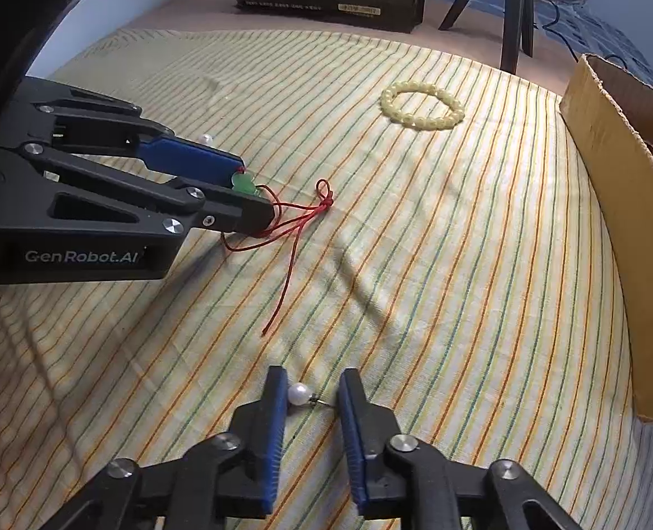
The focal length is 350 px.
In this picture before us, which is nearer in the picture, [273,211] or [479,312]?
[479,312]

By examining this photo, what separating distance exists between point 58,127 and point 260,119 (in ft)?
0.423

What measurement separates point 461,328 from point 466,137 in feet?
0.426

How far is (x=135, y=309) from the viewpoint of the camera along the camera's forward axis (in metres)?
0.139

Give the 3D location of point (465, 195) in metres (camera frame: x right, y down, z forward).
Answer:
(0.073, -0.037, 0.169)

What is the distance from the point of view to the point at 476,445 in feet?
0.355

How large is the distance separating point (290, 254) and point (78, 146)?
0.110m

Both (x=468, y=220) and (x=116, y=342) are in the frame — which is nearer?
(x=116, y=342)

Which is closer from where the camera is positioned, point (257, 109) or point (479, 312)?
point (479, 312)

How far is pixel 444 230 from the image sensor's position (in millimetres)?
158

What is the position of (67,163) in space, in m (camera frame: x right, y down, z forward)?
(-0.077, -0.032, 0.080)

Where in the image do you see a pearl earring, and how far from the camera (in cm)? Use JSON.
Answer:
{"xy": [298, 393], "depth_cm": 11.7}

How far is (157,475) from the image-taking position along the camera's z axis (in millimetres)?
64

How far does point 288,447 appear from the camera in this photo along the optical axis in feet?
0.362

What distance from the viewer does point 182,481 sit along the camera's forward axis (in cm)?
5.8

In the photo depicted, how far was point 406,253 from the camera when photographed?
151mm

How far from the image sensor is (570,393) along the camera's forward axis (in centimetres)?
11.5

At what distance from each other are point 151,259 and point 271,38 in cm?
29.4
